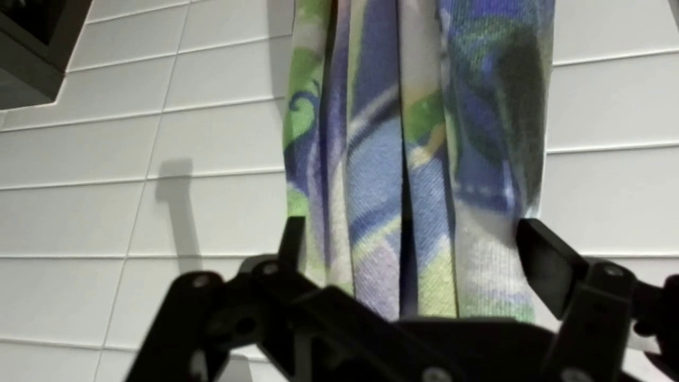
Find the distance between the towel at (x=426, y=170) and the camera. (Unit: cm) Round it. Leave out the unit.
19
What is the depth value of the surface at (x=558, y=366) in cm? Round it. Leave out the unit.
7
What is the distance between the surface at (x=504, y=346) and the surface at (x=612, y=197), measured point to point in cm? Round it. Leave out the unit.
22
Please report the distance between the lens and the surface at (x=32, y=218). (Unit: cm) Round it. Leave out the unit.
39
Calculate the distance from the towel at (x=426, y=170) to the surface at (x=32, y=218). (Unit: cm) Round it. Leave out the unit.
40
